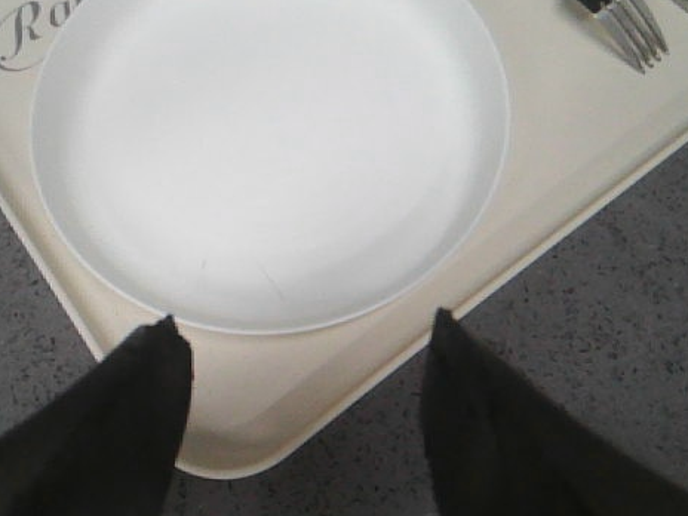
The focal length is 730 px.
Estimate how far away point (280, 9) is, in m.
0.32
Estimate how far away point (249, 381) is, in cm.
25.8
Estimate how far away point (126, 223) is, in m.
0.28
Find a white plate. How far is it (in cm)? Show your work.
Location: (269, 140)
Edge pixels: (33, 126), (506, 126)
Size in the image = 506 - 33 = 473 px
Physical size: about 18.3 cm
Depth = focal length * physical size / size in the image = 730 * 18.3 / 473 = 28.2 cm
